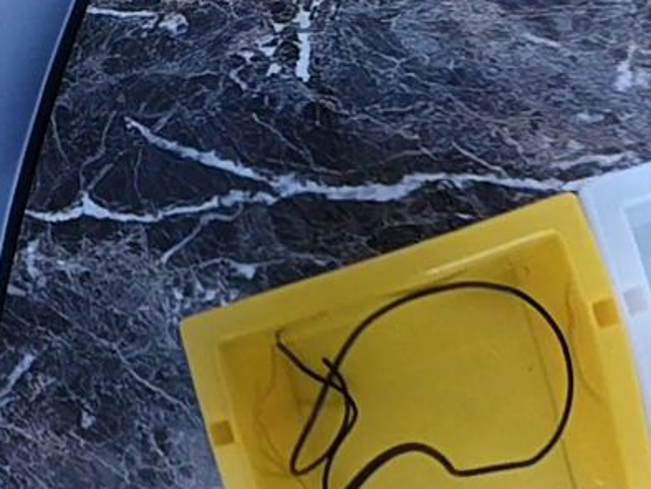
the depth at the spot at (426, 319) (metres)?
0.222 metres
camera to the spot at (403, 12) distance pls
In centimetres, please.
25.0 centimetres
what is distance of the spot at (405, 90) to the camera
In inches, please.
9.6 inches
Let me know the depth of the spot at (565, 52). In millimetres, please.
235 millimetres
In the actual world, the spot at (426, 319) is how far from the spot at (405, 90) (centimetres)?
10.0 centimetres
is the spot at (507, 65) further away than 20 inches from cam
no
